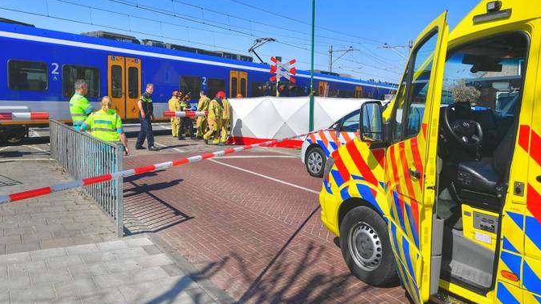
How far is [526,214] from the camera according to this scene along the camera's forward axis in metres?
2.51

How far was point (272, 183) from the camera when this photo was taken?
8.92m

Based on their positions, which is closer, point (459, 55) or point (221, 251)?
point (459, 55)

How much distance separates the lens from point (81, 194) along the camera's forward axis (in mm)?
7110

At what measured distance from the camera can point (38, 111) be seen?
13.5 m

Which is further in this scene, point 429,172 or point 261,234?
point 261,234

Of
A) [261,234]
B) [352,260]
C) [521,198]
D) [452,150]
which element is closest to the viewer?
[521,198]

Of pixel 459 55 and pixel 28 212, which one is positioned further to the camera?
pixel 28 212

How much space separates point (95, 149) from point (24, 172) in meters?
3.67

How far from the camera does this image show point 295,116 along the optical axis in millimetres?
14065

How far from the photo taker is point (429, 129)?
2.69 meters

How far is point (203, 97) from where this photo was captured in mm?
15073

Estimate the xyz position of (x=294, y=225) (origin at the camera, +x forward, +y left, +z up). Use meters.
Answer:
(6.03, -0.34, -1.03)

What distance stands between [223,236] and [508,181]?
3585 millimetres

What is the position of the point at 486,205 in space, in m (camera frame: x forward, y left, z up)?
(2.95, -1.51, -0.37)

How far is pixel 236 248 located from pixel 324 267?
1.08 metres

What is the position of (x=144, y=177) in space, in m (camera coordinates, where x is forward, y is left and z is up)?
(8.77, 2.55, -0.52)

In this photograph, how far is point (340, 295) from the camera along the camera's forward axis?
388 cm

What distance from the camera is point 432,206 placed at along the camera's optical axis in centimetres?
272

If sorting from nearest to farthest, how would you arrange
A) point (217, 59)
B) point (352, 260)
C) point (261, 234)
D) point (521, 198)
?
1. point (521, 198)
2. point (352, 260)
3. point (261, 234)
4. point (217, 59)

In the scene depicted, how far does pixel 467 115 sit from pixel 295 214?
139 inches

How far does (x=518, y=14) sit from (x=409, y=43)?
90.2 feet

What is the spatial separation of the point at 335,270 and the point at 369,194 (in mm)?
988
